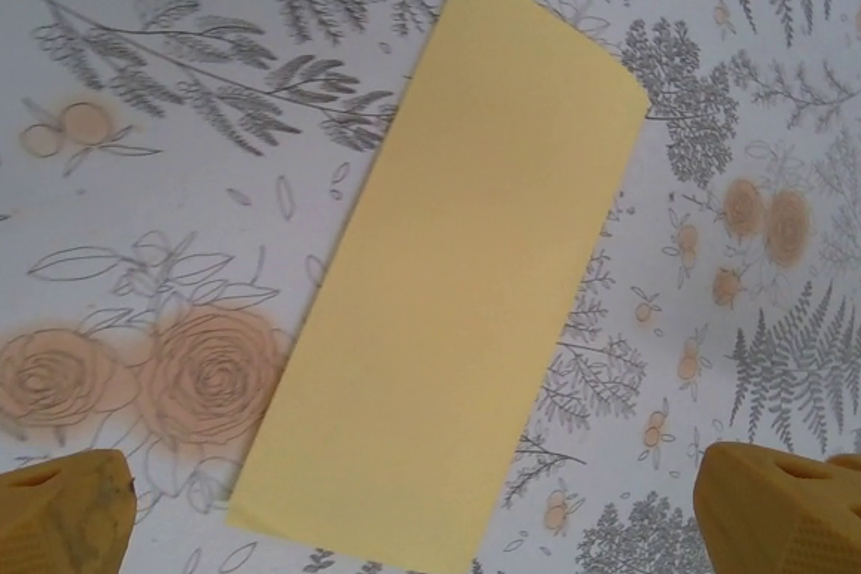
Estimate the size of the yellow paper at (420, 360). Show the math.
Physical size ≈ 20.6 cm
Endpoints: (342, 552), (560, 21)
Size in pixels = √((560 - 342)² + (552 - 21)²) = 574 px
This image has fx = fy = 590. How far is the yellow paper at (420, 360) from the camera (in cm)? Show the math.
Depth = focal length × physical size / size in pixels = 590 × 20.6 / 574 = 21.2 cm
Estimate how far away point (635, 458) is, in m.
0.260
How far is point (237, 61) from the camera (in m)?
0.167
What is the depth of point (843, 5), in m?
0.310
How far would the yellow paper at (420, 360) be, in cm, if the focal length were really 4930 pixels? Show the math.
Depth = focal length × physical size / size in pixels = 4930 × 20.6 / 574 = 176.9 cm
